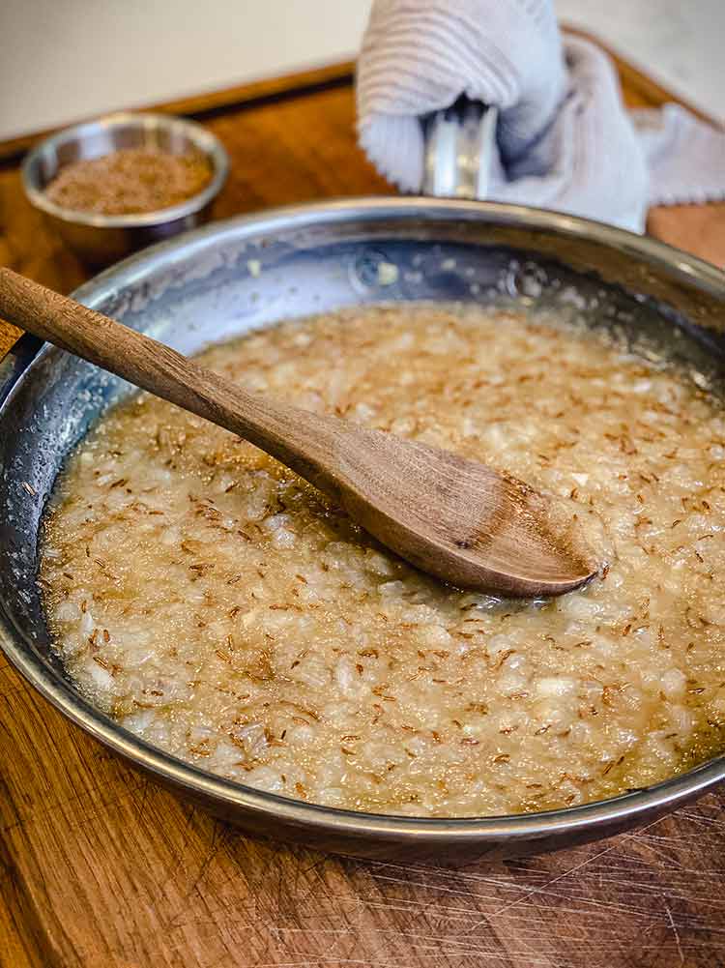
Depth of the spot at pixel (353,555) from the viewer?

approx. 42.0 centimetres

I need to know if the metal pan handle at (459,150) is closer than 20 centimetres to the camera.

no

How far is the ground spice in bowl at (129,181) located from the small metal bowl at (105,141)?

approx. 2.7 centimetres

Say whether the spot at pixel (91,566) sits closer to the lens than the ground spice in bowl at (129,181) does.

yes

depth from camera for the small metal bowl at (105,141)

approx. 56.0 centimetres

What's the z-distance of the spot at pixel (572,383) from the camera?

approx. 46.8 centimetres

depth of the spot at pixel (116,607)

approx. 40.9 centimetres

